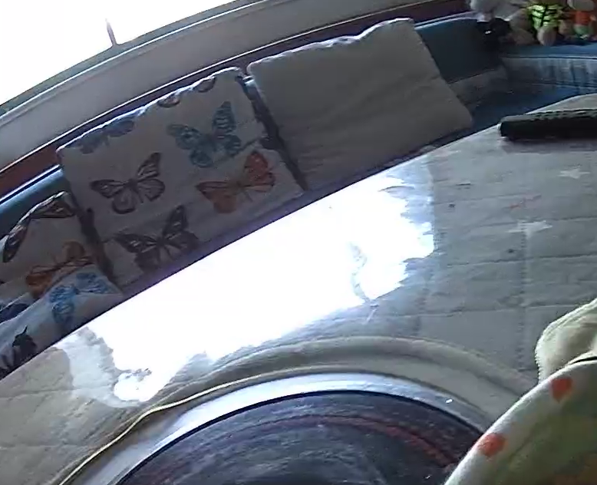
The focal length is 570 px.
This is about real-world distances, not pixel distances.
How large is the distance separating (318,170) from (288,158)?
102 millimetres

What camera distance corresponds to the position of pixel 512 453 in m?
0.144

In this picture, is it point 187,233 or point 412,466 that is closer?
point 412,466

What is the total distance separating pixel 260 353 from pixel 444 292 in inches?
4.43

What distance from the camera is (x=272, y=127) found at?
1.790 meters

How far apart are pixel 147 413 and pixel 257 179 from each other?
56.14 inches

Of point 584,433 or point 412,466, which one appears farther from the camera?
point 412,466

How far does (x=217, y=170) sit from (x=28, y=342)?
715 mm

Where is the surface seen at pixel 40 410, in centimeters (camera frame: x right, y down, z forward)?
(-19.4, 10.9, 37.6)

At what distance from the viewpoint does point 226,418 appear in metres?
0.285

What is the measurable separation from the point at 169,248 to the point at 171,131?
34.5 cm

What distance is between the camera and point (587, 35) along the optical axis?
171.8cm

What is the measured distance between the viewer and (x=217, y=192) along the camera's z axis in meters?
1.669

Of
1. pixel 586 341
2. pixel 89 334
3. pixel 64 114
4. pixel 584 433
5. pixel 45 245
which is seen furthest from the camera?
pixel 64 114

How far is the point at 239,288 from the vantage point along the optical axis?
426mm

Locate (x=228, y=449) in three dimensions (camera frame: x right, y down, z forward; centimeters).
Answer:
(-3.6, 9.8, 26.3)

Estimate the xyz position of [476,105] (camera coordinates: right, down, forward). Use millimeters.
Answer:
(617, -517, 1970)

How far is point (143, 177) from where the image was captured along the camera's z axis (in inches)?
64.22

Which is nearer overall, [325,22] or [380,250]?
[380,250]

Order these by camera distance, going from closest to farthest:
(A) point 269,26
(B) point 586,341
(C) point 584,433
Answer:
(C) point 584,433, (B) point 586,341, (A) point 269,26

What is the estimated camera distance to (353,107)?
179.4cm

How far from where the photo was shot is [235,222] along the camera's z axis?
1.660 meters

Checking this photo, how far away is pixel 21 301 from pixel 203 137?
694 millimetres
